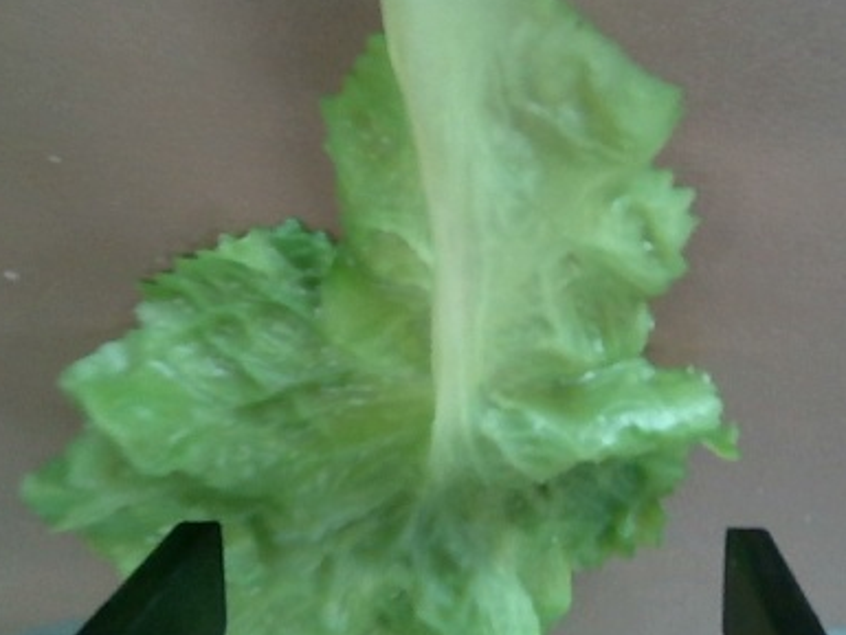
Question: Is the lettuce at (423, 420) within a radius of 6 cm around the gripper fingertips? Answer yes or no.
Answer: Yes

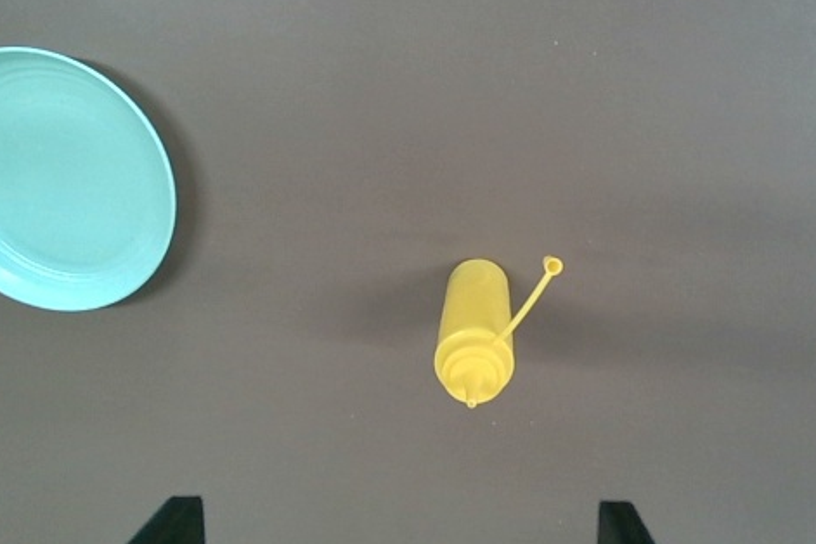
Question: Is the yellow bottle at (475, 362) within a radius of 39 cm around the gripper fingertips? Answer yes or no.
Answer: Yes

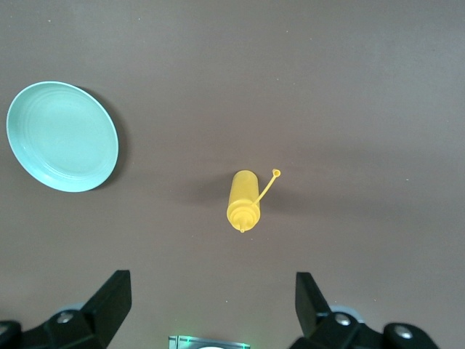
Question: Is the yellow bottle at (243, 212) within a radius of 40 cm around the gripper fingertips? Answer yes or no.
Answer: Yes

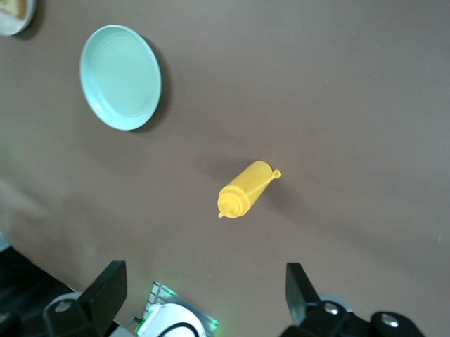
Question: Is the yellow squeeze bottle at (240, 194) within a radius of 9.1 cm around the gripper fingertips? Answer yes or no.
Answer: No

